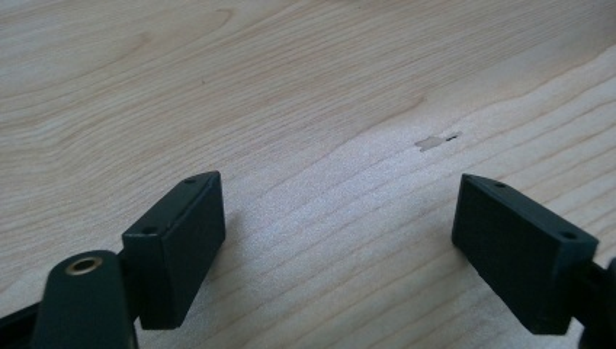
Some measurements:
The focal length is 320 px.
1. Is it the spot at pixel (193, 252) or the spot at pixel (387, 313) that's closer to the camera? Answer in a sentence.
Of the spot at pixel (193, 252) and the spot at pixel (387, 313), the camera is closer to the spot at pixel (193, 252).
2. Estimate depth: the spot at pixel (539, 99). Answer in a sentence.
The range from the camera to the spot at pixel (539, 99) is 132 mm.
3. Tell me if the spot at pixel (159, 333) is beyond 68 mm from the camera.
Yes
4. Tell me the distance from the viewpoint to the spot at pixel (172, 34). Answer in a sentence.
Relative to the camera, the spot at pixel (172, 34) sits at a depth of 152 mm.
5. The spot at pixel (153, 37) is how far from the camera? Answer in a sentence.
The scene depth at the spot at pixel (153, 37) is 151 mm.
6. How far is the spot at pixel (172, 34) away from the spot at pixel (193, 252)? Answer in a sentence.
The spot at pixel (193, 252) lies at a distance from the spot at pixel (172, 34) of about 125 mm.
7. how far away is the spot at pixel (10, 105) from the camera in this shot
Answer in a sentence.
In this image, the depth of the spot at pixel (10, 105) is roughly 131 mm.
